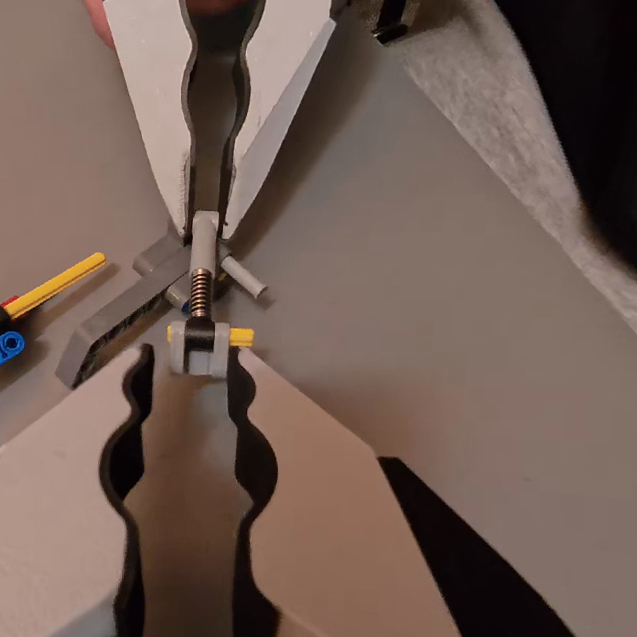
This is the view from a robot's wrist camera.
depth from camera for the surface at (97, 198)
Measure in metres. 0.204 metres
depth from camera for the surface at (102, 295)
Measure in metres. 0.185 metres
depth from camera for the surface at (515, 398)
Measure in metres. 0.195 metres
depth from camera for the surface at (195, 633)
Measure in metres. 0.138 metres
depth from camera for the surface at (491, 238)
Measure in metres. 0.225 metres
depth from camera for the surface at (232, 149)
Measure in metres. 0.167 metres
